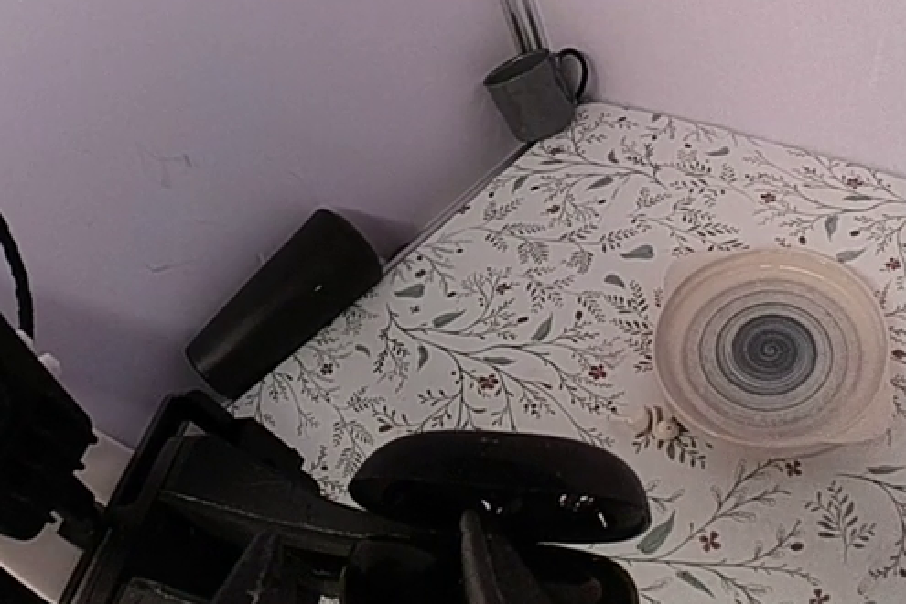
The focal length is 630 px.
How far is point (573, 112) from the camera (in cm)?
74.0
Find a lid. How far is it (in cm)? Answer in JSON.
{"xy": [504, 484], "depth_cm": 9.4}
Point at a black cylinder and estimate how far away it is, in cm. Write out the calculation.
Location: (286, 302)
Endpoints: (252, 277), (312, 336)
Apparent span = √((312 − 252)² + (336 − 277)²) = 84 px
Actual span ≈ 8.4 cm
Distance = focal length × actual span ÷ apparent span = 630 × 8.4 ÷ 84 = 63.0 cm
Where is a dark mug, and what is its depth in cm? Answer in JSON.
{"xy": [535, 92], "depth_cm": 70.6}
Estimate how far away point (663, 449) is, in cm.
38.4
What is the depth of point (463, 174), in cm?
78.7
